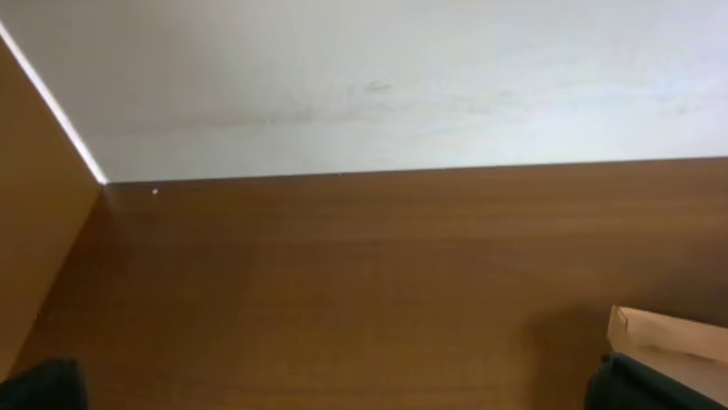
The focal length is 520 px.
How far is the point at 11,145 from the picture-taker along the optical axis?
0.722m

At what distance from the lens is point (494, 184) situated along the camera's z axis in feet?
2.811

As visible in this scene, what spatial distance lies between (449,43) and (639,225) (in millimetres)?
387

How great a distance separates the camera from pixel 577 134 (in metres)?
0.834

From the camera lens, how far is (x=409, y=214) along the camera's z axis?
0.829m

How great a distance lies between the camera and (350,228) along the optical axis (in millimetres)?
818

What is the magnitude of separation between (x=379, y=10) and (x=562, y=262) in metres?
0.432

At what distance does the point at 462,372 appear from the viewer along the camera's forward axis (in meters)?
0.644

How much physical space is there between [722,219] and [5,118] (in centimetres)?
104.5

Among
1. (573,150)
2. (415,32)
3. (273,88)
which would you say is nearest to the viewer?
(415,32)

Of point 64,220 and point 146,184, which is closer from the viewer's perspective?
point 64,220

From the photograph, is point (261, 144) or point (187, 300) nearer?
point (187, 300)

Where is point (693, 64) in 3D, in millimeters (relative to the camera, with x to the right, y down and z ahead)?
(461, -197, 733)

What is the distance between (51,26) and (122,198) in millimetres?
314

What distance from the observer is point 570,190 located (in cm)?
83.4

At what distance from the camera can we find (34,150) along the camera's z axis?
0.771m

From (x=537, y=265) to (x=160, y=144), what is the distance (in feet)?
2.085

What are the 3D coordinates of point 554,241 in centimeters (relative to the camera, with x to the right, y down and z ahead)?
(27.8, 5.4, 76.8)

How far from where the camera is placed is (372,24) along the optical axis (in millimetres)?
703

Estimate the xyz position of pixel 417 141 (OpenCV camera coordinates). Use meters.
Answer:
(0.087, -0.105, 0.854)

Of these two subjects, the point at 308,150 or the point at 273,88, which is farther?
the point at 308,150

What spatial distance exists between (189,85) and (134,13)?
0.126m

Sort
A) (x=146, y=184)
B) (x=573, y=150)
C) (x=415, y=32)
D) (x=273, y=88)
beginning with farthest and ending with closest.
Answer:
1. (x=146, y=184)
2. (x=573, y=150)
3. (x=273, y=88)
4. (x=415, y=32)
